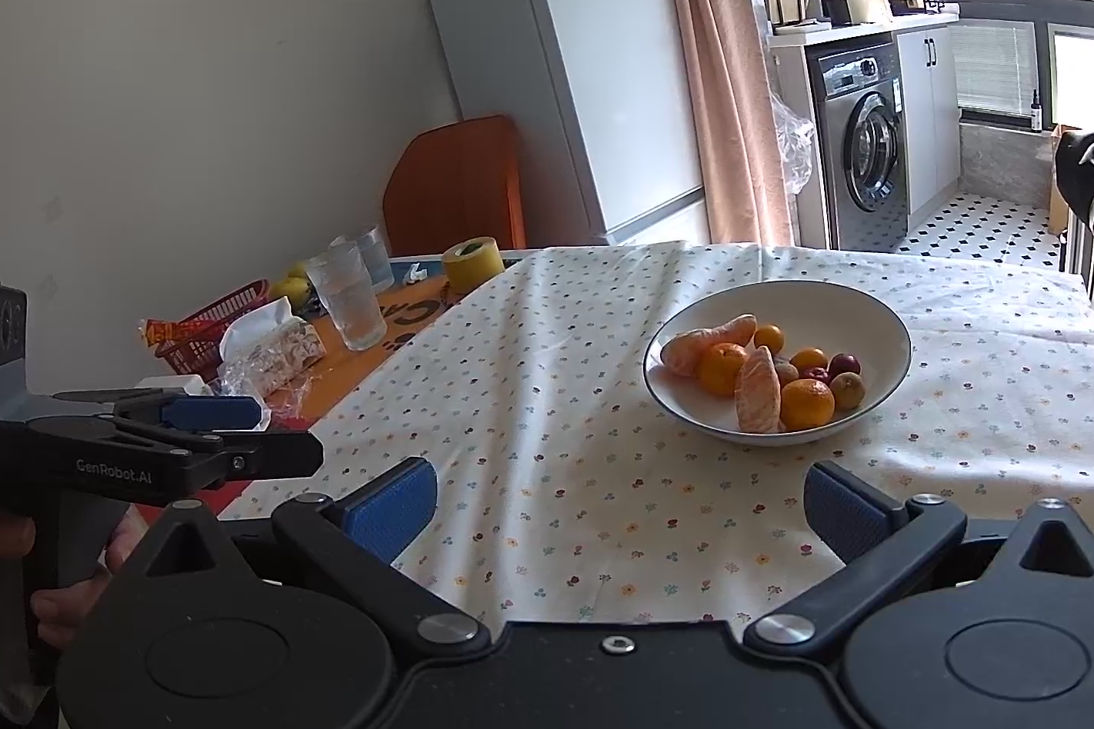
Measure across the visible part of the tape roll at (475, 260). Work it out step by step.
Actual size: about 7.6 cm
Opposite edges: (447, 276), (497, 251)
Size in pixels = sqrt((497 - 447)^2 + (276 - 251)^2) = 56 px
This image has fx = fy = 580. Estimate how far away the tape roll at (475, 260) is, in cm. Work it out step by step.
Depth = focal length * actual size / size in pixels = 580 * 7.6 / 56 = 78.7 cm
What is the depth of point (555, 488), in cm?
39.9
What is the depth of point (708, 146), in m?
1.359
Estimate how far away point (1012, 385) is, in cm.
35.8
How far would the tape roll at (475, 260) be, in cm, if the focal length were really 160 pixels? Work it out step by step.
Depth = focal length * actual size / size in pixels = 160 * 7.6 / 56 = 21.7 cm
